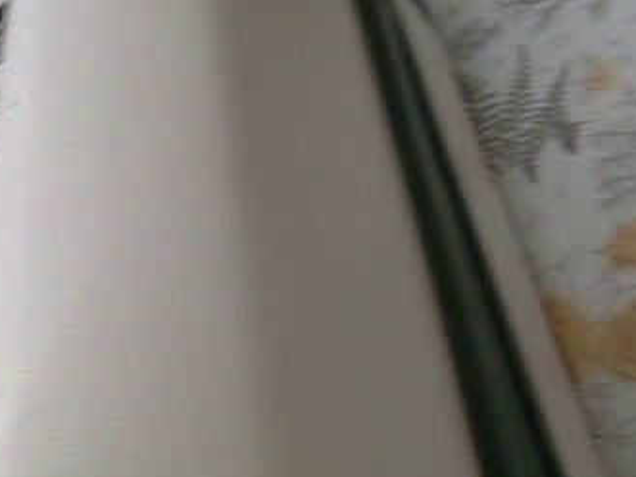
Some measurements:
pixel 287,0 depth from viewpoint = 17.1 cm.
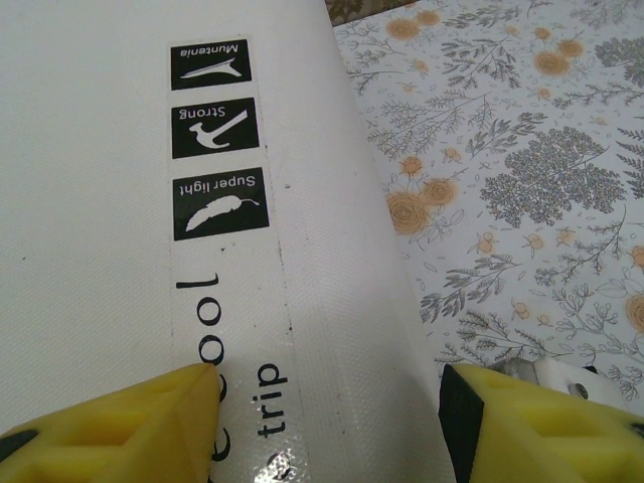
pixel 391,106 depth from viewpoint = 42.6 cm.
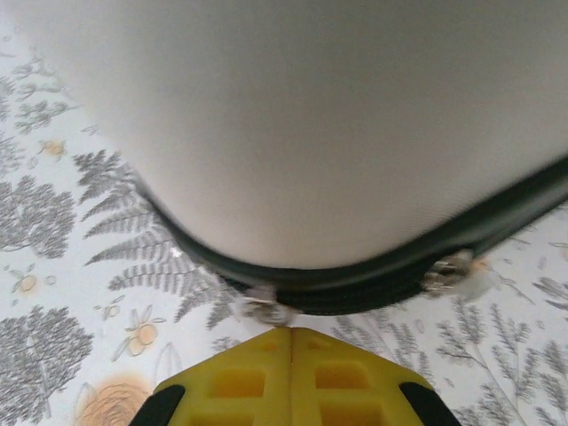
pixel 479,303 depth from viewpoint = 18.9 cm.
